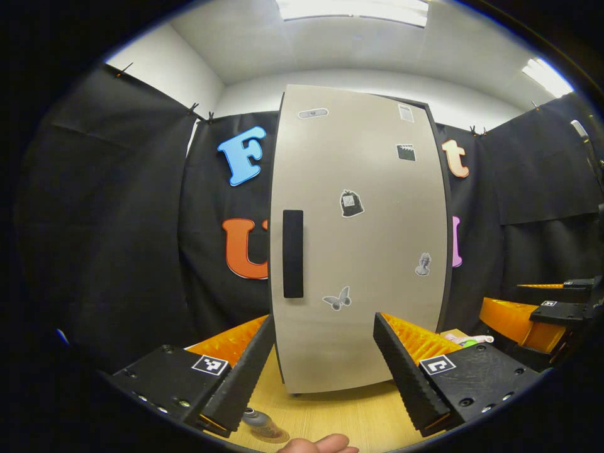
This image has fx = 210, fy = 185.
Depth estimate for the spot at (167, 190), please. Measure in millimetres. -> 773 millimetres.
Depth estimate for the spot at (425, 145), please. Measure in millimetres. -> 343 millimetres.
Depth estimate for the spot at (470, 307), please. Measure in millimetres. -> 661 millimetres.
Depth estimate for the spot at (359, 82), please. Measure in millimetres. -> 1031 millimetres.
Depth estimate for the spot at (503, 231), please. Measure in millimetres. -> 657 millimetres.
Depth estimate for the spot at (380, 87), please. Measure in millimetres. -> 962 millimetres.
